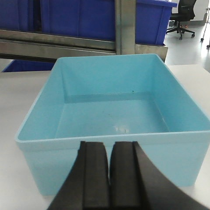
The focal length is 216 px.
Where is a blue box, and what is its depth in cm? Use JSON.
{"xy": [169, 157], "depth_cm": 28.4}
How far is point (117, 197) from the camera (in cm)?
7.4
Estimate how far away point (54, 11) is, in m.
0.702
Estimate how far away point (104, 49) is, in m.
0.725
